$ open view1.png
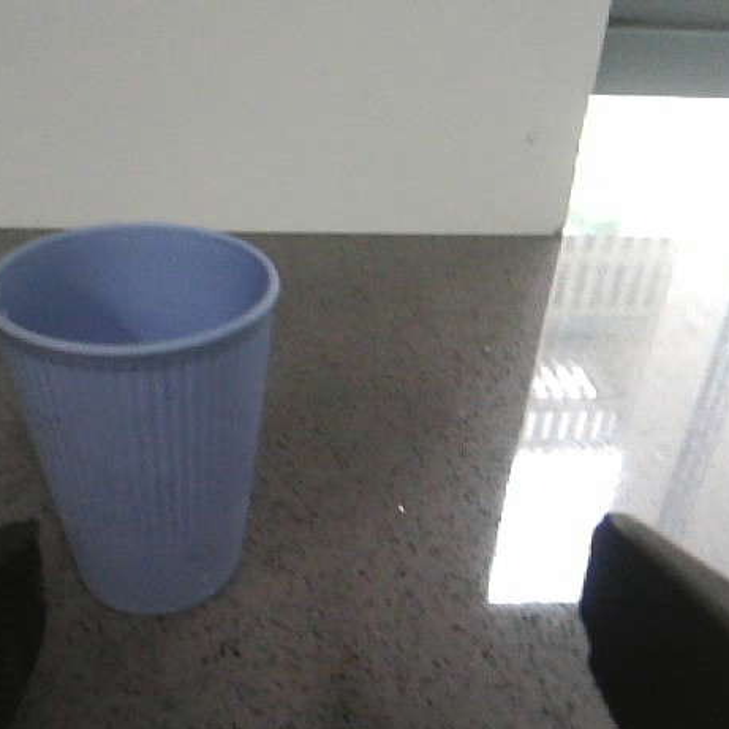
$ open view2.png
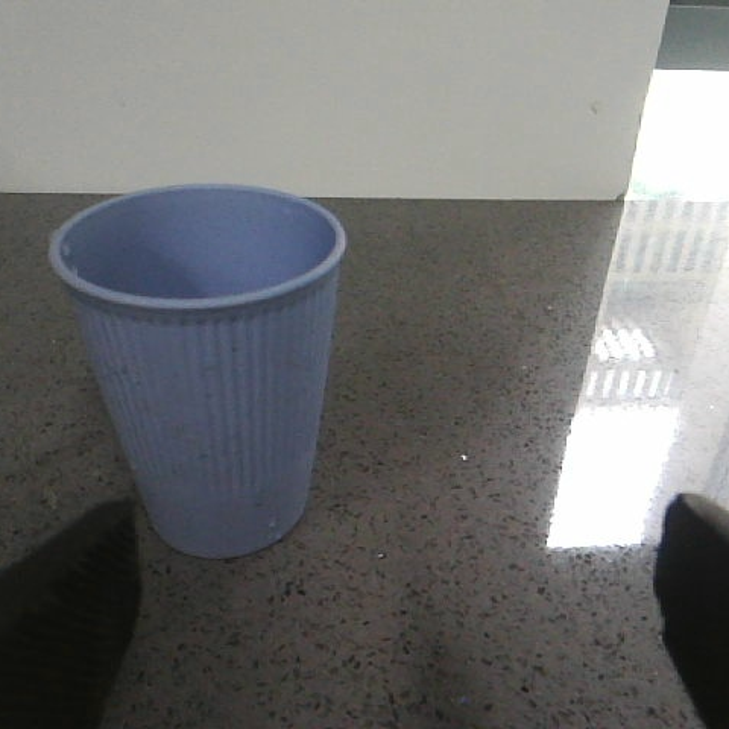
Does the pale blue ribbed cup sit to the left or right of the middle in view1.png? left
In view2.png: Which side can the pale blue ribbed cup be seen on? left
